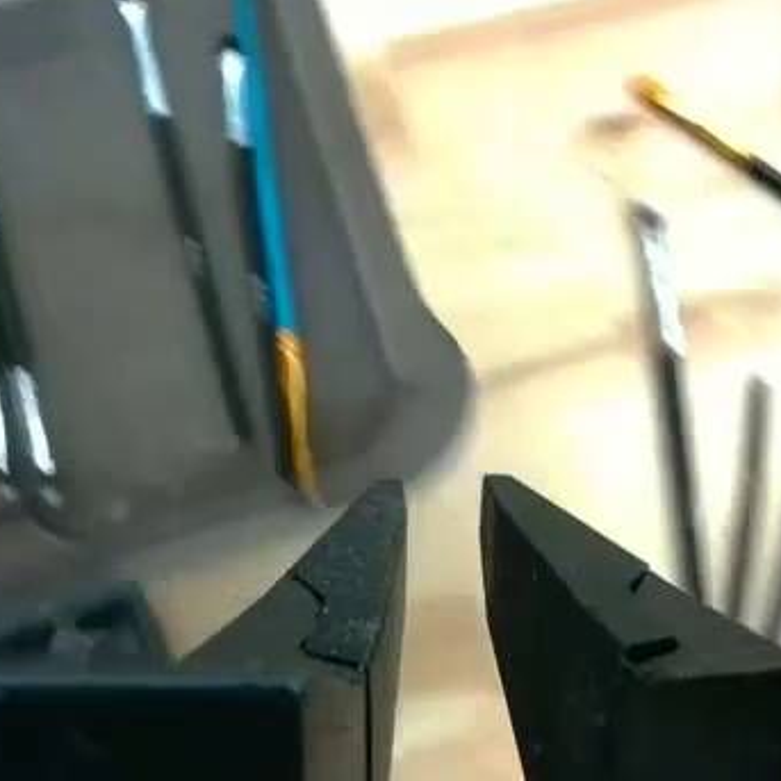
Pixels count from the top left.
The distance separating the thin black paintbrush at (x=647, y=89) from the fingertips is 0.193 m.
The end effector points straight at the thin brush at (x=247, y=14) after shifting 0.052 m to the left and 0.085 m up.
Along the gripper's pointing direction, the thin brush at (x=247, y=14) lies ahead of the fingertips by 0.169 m.
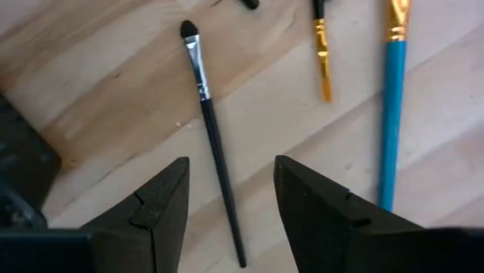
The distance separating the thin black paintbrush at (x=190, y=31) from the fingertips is 0.065 m.
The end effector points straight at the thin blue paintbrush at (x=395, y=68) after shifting 0.079 m to the right and 0.032 m up.
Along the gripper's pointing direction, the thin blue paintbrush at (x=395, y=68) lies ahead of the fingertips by 0.037 m.
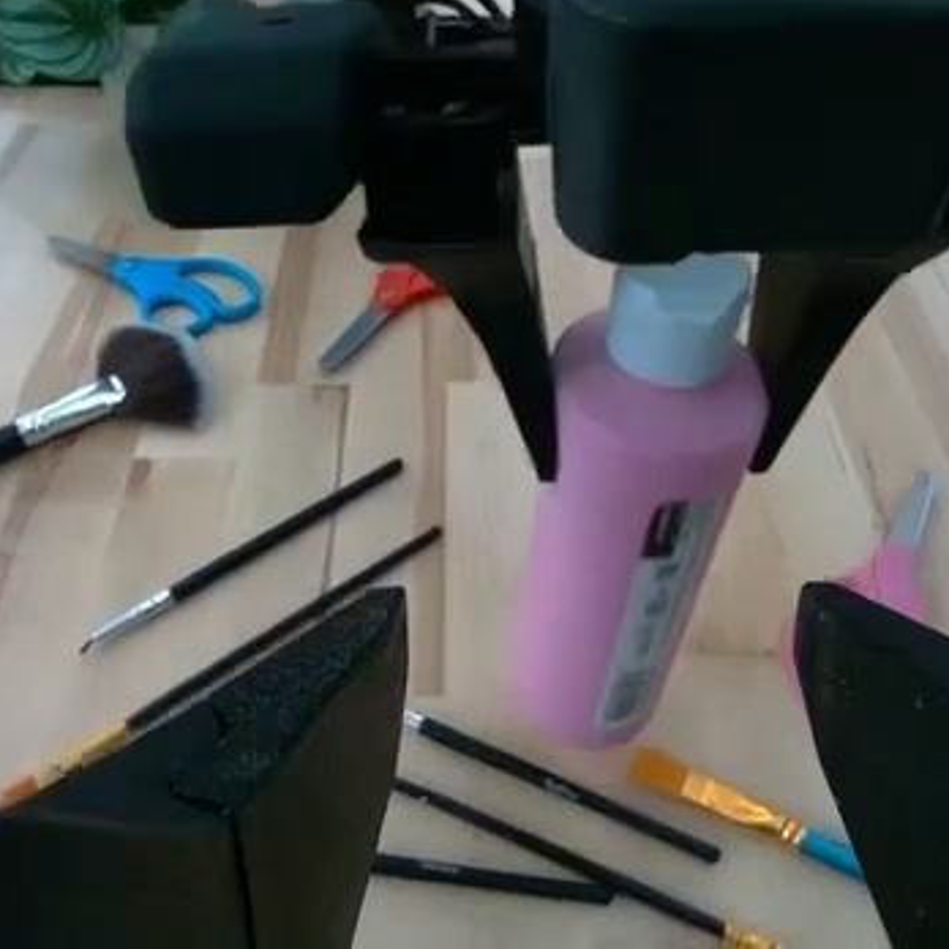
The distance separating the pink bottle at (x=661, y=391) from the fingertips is 0.084 m.
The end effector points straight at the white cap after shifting 0.019 m to the right and 0.027 m up.
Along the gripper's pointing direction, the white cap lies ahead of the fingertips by 0.075 m.
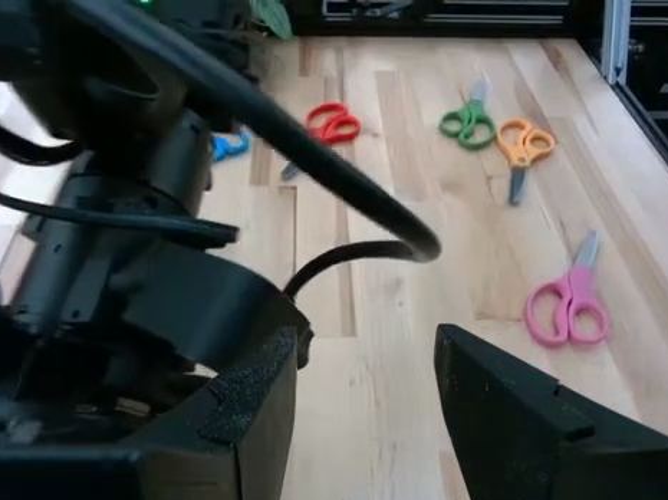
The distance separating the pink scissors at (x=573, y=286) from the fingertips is 0.300 m.
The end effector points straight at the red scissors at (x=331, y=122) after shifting 0.005 m to the left and 0.028 m up.
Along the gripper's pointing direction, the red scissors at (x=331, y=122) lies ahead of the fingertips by 0.397 m.
